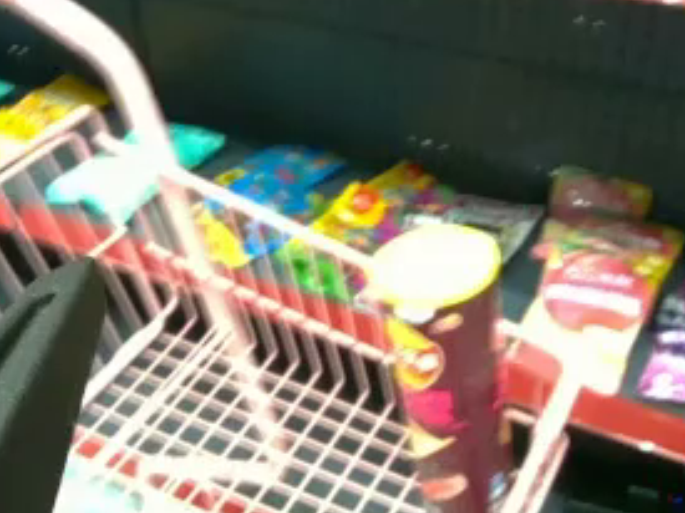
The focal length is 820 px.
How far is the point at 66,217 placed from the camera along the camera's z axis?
1.023 meters

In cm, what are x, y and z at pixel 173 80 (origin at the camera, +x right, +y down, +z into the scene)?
(-24.1, -25.0, 121.1)

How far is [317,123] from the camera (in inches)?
44.51

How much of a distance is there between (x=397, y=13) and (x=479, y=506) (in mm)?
652

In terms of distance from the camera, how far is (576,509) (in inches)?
42.23

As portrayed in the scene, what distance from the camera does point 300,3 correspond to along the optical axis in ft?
3.409

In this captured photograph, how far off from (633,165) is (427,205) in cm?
24.7

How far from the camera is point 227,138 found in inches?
45.85

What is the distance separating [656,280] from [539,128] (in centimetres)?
24.6

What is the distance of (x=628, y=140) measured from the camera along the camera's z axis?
3.060 ft

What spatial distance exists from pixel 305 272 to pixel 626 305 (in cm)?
34.5

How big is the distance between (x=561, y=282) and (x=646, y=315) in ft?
0.301

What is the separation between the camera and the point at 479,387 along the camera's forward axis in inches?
18.08

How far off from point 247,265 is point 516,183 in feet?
1.196

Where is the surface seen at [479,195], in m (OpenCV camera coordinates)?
(0.187, -0.076, 1.070)

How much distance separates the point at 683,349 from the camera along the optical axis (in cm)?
77.9

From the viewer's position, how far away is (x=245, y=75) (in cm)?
114.4

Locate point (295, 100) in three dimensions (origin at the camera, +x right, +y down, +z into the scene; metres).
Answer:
(-0.059, -0.207, 1.127)
